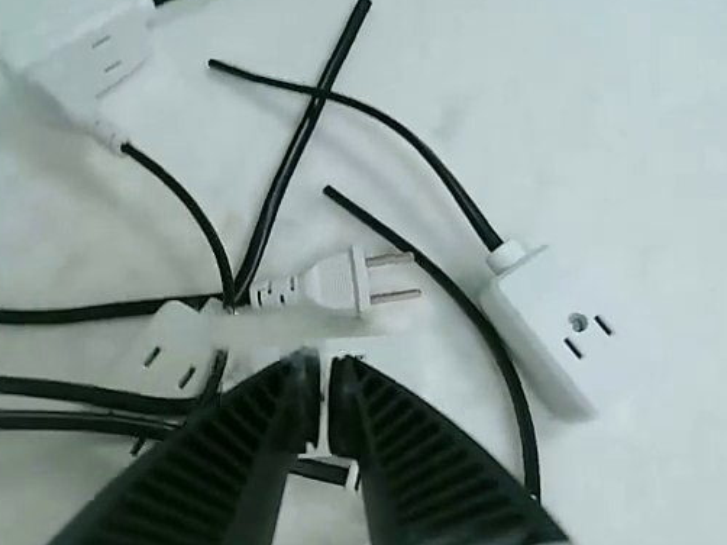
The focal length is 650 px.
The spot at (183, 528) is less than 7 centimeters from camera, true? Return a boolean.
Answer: False
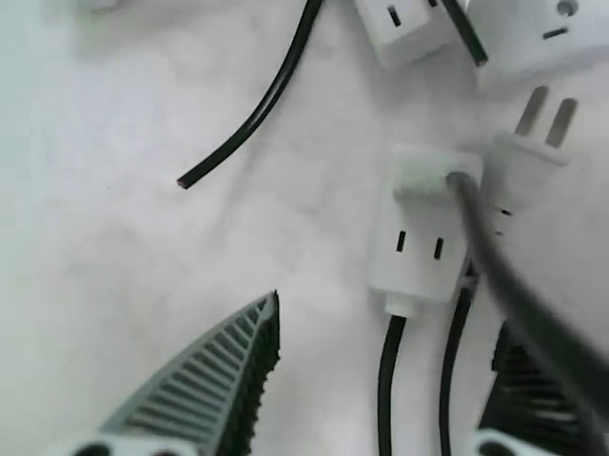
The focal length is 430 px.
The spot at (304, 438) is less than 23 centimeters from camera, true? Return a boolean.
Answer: True
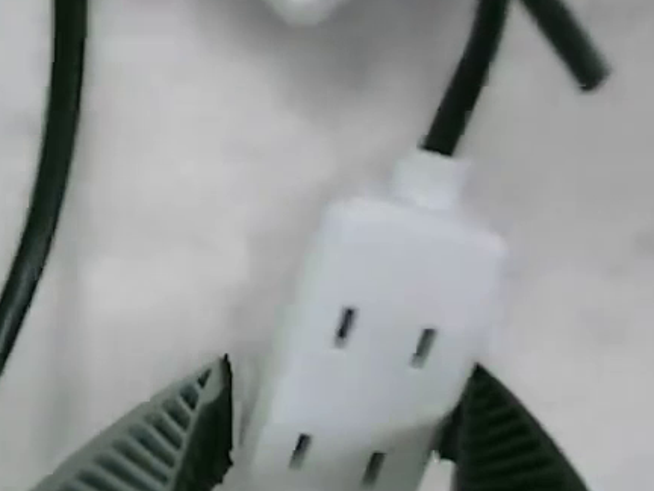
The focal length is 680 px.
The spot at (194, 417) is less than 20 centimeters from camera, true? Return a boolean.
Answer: True
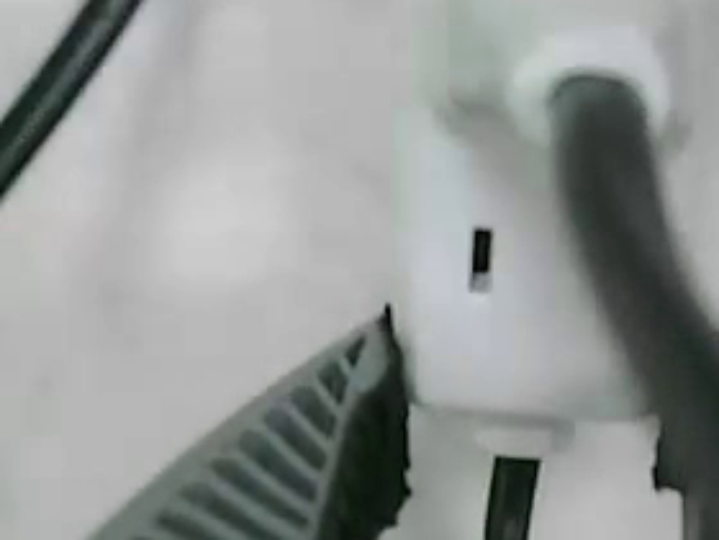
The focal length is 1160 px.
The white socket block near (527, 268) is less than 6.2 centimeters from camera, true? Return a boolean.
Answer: False
